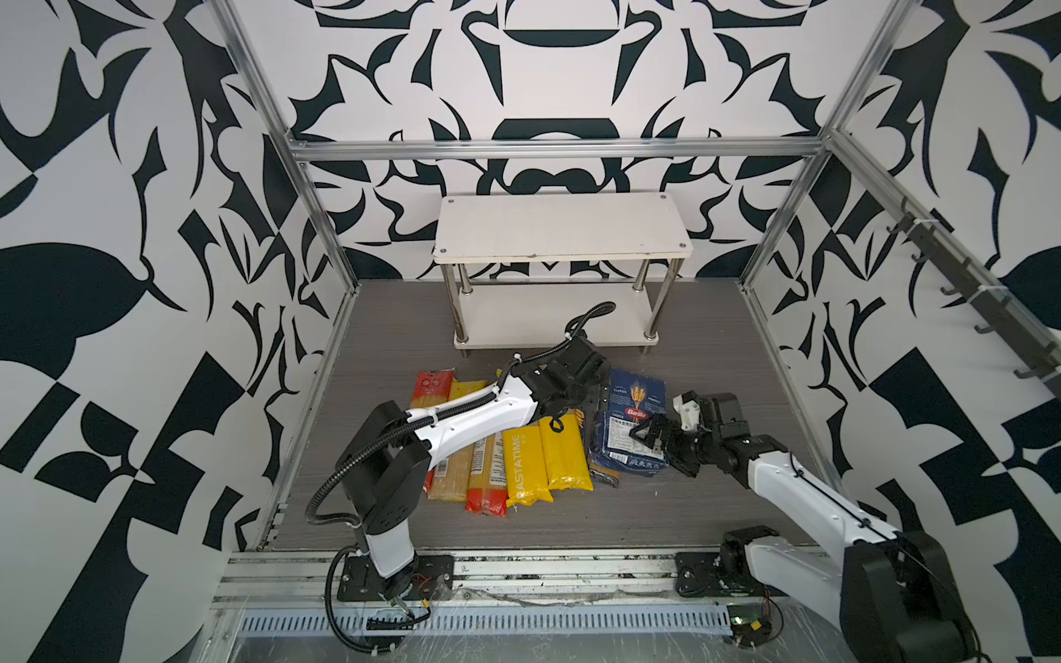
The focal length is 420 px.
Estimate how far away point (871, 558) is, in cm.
41.8
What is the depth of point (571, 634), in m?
0.70
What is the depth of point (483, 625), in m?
0.71
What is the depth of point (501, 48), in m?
0.81
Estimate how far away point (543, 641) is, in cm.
69.3
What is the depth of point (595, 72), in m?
0.84
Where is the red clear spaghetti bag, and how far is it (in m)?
(487, 494), 0.814 m
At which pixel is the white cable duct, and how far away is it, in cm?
(595, 619), 71.5 cm
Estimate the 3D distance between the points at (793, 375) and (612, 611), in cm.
74.3
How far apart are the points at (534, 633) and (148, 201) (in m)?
0.90
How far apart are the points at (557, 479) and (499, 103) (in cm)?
78.4
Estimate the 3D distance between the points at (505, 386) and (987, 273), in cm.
72.8
